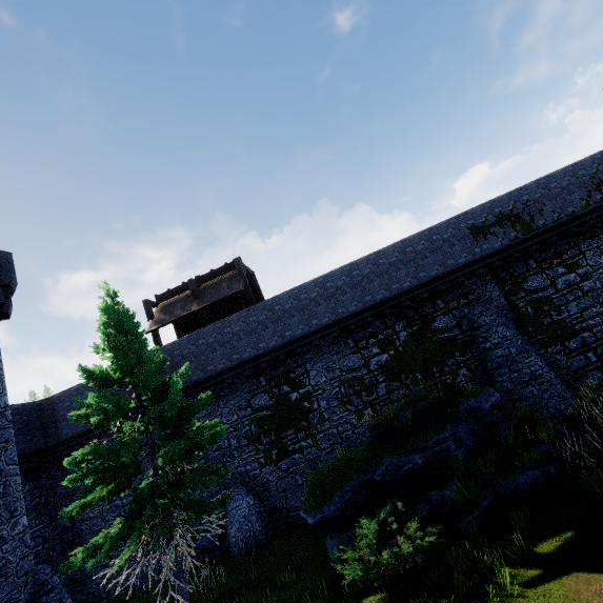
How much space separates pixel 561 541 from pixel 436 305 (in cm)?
1085

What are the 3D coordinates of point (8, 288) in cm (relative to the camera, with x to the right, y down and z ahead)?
(-1414, -63, 1671)

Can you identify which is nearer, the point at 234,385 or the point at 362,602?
the point at 362,602

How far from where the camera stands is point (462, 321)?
1669cm

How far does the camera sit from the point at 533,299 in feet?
53.5

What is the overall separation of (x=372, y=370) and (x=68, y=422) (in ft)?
54.1

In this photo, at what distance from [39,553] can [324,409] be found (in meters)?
15.2

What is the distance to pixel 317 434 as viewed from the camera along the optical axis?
16.9 metres

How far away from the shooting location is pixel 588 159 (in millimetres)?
16521

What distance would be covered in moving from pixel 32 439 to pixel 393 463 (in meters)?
18.5

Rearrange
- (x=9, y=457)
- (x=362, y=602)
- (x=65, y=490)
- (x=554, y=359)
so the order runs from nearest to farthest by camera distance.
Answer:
1. (x=362, y=602)
2. (x=9, y=457)
3. (x=554, y=359)
4. (x=65, y=490)

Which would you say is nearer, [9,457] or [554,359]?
[9,457]

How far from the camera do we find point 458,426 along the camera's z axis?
1147 cm

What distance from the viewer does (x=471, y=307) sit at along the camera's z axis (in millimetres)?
16557

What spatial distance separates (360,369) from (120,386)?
10714mm

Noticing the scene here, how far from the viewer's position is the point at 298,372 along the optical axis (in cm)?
1765

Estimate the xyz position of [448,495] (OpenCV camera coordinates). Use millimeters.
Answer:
(4260, 5568, 9806)

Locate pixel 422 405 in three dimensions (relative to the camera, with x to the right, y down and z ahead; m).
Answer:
(4.64, 3.97, 12.89)

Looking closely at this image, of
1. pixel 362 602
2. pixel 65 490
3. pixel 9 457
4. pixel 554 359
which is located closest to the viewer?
pixel 362 602

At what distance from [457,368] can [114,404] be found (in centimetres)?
1447

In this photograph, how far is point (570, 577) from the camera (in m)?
6.68

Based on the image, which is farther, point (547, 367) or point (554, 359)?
point (554, 359)

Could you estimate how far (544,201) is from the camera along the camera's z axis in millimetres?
16533
